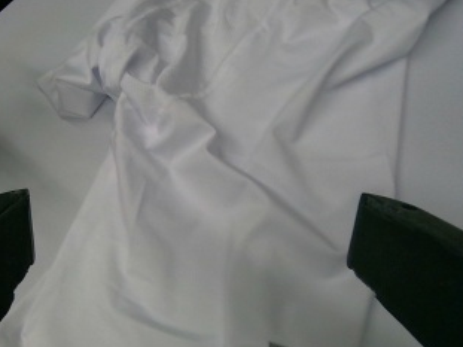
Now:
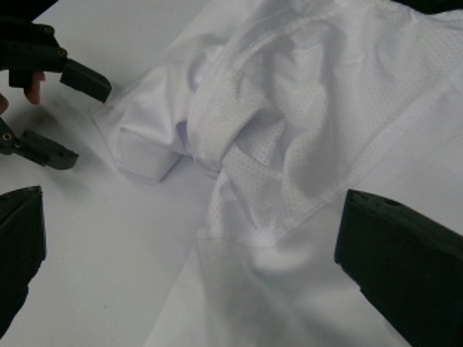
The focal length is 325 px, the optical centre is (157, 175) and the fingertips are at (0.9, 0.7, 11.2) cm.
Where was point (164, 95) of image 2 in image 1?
[85, 55]
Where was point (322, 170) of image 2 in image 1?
[187, 85]
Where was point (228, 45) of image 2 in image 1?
[124, 16]
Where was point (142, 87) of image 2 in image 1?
[71, 55]
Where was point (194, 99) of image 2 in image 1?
[102, 51]
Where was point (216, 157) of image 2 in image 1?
[116, 82]
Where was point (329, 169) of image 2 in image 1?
[191, 84]
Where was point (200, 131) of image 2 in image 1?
[105, 69]
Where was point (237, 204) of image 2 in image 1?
[133, 112]
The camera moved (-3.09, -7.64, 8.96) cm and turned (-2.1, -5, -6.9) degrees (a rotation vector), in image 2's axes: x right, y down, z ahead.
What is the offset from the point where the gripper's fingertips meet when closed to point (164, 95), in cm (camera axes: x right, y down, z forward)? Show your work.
Match in image 1: (85, 55)
Lens distortion: small
Corrected for the turn = (85, 55) rotated by (2.1, 5, 6.9) degrees = (129, 37)
Parallax in y = 37 - 95 = -58 px
Pixels from centre = 37 - 175 = -138 px
Depth = (focal length * move down - pixels from centre * move ahead) / parallax = (325 * (-7.64) - (-138) * 8.96) / (-58) = (-2483 - (-1236.48)) / (-58) = -1246.52 / (-58) = 21.5 cm
Right of the camera = (x - centre x) * depth / focal length = (164 - 157) * 21.5 / 325 = 0.5 cm
Down from the camera = (y - centre y) * depth / focal length = (95 - 175) * 21.5 / 325 = -5.3 cm
From the fingertips = (right, down, depth) - fingertips = (0.5, -5.3, 21.5) - (0.9, 0.7, 11.2) = (-0.4, -6.0, 10.3) cm
Between the fingers? no
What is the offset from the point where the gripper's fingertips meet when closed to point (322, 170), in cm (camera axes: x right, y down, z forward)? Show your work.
Match in image 1: (187, 85)
Lens distortion: small
Corrected for the turn = (187, 85) rotated by (2.1, 5, 6.9) degrees = (228, 77)
Parallax in x = 228 - 322 = -94 px
Pixels from centre = 228 - 157 = 71 px
Depth = (focal length * move right - pixels from centre * move ahead) / parallax = (325 * (-3.09) - 71 * 8.96) / (-94) = (-1004.25 - 636.16) / (-94) = -1640.41 / (-94) = 17.5 cm
Right of the camera = (x - centre x) * depth / focal length = (322 - 157) * 17.5 / 325 = 8.9 cm
Down from the camera = (y - centre y) * depth / focal length = (170 - 175) * 17.5 / 325 = -0.3 cm
From the fingertips = (right, down, depth) - fingertips = (8.9, -0.3, 17.5) - (0.9, 0.7, 11.2) = (8.0, -1.0, 6.3) cm
Between the fingers? no
